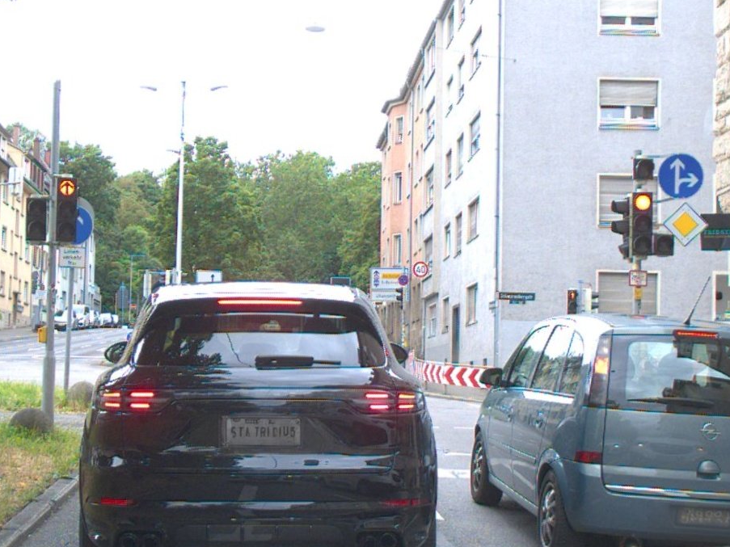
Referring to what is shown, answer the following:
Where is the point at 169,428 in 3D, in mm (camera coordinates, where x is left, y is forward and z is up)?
(1005, 6636, -758)

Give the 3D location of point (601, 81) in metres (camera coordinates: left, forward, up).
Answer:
(-6.92, 38.98, 5.36)

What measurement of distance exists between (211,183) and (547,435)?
5562 centimetres

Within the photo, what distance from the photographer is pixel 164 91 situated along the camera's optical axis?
48700 mm

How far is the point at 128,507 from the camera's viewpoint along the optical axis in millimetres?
6505

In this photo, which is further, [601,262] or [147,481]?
[601,262]

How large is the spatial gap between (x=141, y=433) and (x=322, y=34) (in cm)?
2424

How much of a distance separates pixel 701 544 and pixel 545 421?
4.38 ft

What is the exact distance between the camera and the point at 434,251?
5233cm

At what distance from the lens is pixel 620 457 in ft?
26.4

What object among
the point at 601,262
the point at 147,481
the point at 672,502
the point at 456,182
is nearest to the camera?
the point at 147,481

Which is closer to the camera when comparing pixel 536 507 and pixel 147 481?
pixel 147 481

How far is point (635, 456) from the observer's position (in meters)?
7.99

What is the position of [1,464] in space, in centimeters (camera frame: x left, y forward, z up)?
(314, 1107, -157)

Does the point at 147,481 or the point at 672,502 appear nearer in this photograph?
the point at 147,481

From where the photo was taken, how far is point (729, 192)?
19925 millimetres

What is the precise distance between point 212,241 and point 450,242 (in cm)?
1573

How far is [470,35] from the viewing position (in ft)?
152

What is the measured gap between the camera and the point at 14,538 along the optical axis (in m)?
8.17

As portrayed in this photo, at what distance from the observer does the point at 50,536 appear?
28.2ft

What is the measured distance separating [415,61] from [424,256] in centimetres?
891

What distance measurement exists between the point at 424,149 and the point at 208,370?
5374 centimetres

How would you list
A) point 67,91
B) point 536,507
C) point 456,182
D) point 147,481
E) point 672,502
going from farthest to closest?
point 456,182
point 67,91
point 536,507
point 672,502
point 147,481
